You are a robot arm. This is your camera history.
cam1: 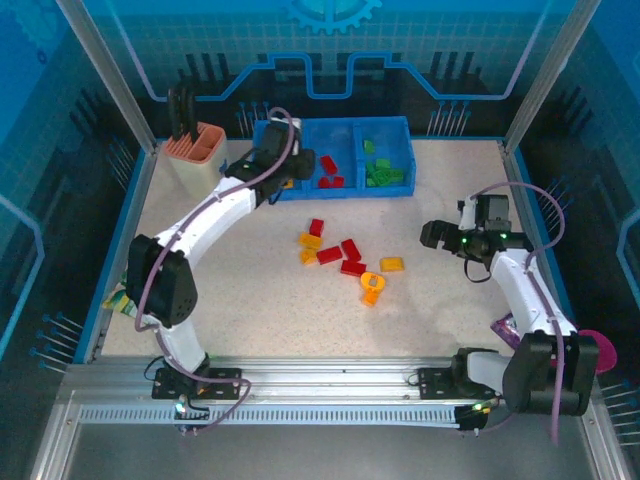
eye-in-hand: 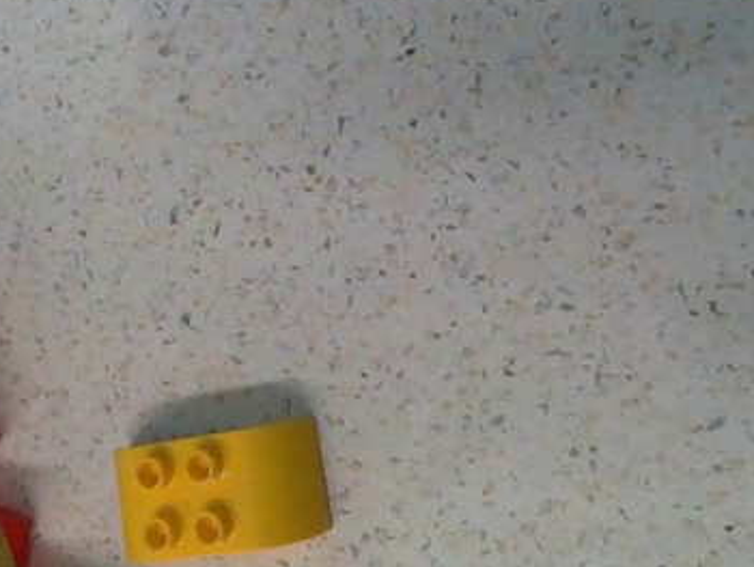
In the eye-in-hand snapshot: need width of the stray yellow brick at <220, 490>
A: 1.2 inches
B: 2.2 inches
A

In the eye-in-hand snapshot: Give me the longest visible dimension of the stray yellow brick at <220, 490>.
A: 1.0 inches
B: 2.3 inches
B

